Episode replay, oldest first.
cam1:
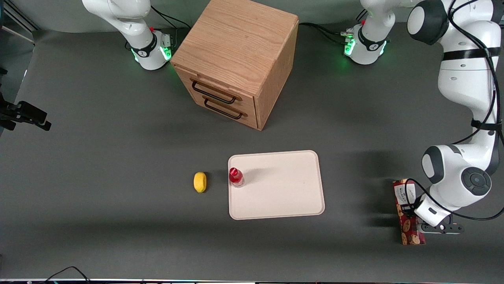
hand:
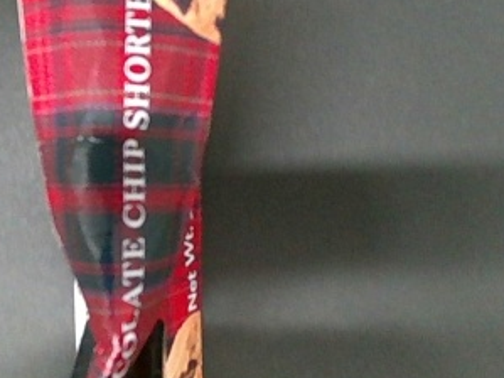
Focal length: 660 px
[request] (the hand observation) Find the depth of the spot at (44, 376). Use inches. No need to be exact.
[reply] 8
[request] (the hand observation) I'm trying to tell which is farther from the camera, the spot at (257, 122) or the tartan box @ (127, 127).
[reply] spot at (257, 122)
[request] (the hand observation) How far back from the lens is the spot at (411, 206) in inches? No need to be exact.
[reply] 8
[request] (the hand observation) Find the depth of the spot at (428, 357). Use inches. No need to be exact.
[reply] 8
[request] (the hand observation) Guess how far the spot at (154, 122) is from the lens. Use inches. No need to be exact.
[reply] 4
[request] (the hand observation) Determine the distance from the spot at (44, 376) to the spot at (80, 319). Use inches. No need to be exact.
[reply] 1
